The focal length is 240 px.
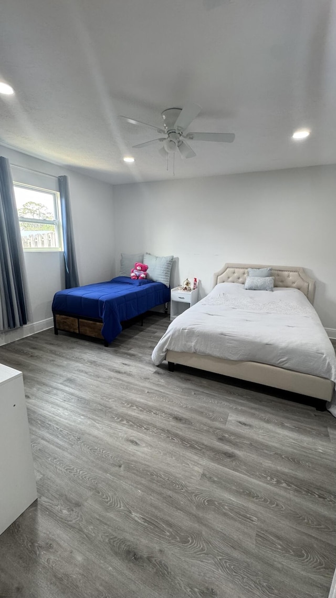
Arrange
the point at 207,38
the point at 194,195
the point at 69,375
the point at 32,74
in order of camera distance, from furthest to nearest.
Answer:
the point at 194,195 → the point at 69,375 → the point at 32,74 → the point at 207,38

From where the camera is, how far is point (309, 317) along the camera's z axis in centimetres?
260

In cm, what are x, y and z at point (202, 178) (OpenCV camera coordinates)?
(60, -210, 421)

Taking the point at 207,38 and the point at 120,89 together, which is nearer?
the point at 207,38

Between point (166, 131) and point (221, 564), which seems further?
point (166, 131)

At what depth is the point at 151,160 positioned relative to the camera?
3295 mm

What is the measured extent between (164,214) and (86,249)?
1621 millimetres

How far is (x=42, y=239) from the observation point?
3.73m

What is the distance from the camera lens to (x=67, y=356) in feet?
9.71

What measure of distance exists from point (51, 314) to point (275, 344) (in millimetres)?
3418

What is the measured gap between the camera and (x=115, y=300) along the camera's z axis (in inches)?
127

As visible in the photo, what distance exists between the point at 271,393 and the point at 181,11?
275cm

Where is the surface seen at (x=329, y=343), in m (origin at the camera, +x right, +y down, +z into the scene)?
(1.39, 0.39, 2.06)

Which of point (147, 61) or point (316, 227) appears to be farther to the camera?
point (316, 227)

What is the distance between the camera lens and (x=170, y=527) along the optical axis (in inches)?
47.1

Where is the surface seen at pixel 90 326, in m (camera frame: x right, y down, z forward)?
(-1.07, 0.37, 3.29)

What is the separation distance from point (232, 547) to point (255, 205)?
4.06m

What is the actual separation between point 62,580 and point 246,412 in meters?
1.54

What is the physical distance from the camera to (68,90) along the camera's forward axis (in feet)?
6.04

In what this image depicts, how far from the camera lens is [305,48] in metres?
1.39

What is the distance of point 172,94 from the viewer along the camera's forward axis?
6.00ft

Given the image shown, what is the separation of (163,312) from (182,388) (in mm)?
2625

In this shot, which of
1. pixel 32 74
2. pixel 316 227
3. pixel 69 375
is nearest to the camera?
pixel 32 74
